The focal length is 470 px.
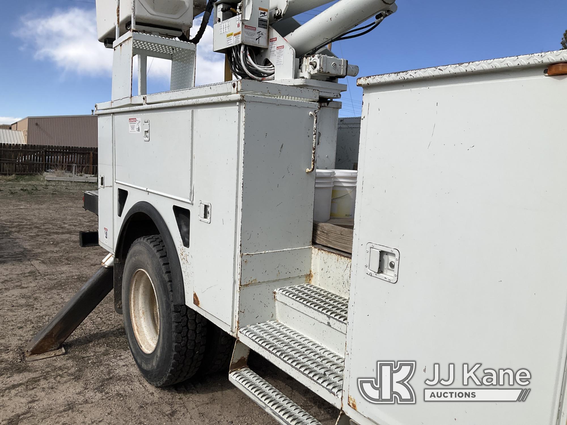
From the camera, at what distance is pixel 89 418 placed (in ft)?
10.00

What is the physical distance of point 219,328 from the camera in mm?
3121

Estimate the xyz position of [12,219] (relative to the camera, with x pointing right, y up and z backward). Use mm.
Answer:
(-6195, -152, -10719)

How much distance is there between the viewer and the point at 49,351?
13.1ft

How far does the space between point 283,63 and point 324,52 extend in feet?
1.35

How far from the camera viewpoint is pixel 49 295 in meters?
5.44

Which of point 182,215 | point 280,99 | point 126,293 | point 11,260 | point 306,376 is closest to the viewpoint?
point 306,376

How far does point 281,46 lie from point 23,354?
3.31 m

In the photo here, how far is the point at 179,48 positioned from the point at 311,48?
119 cm

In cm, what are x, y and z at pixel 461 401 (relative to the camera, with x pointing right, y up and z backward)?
(53, -56, -140)

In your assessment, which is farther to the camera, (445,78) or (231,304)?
(231,304)

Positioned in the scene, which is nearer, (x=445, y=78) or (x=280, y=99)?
(x=445, y=78)

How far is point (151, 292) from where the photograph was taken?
358cm

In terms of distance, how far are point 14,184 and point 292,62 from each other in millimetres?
18559

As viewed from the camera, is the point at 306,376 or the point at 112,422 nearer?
the point at 306,376

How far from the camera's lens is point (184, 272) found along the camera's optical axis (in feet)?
9.46

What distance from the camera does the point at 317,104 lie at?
8.30ft

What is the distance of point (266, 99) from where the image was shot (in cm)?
234

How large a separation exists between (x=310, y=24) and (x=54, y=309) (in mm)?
3890

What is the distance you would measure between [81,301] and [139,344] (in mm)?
981

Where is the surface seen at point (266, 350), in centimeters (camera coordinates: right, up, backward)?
(-8, -65, -220)

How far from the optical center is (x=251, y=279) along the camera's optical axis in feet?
7.92

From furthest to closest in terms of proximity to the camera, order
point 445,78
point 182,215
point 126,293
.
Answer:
1. point 126,293
2. point 182,215
3. point 445,78
